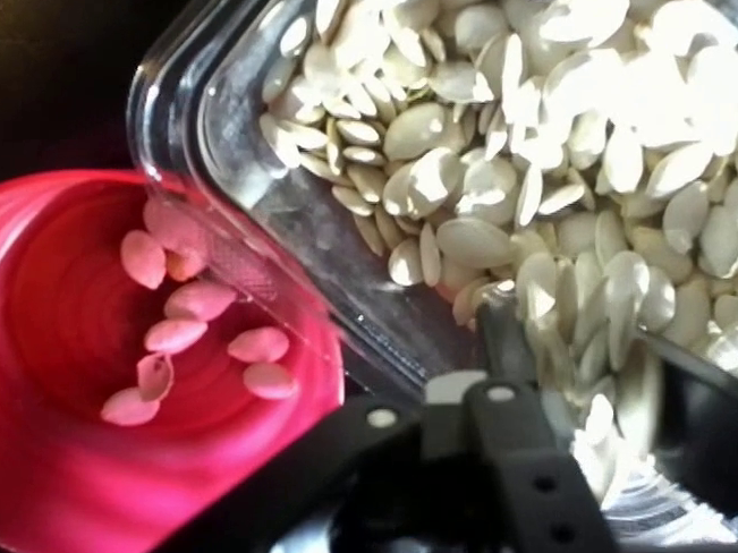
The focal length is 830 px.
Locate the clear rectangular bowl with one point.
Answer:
(168, 104)

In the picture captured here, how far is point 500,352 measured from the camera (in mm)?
150

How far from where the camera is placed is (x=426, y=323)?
0.23 metres

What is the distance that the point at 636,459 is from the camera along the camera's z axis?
0.458ft

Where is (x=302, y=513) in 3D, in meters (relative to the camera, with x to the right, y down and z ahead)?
(-0.008, 0.028, 0.100)

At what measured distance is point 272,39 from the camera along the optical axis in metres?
0.20

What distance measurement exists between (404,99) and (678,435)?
123mm

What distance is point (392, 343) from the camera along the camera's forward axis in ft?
0.69

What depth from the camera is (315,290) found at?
0.21 meters

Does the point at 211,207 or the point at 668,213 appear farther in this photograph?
the point at 668,213

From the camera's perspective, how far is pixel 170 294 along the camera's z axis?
0.26 metres

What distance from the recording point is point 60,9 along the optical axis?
0.775 ft

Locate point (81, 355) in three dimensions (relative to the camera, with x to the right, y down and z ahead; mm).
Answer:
(-91, 25, 271)

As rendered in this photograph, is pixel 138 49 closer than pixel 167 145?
No

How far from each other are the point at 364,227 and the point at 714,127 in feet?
0.31

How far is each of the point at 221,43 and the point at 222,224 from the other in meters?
0.04

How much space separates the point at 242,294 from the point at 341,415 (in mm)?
141

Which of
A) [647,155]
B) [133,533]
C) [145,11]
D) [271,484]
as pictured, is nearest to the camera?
[271,484]
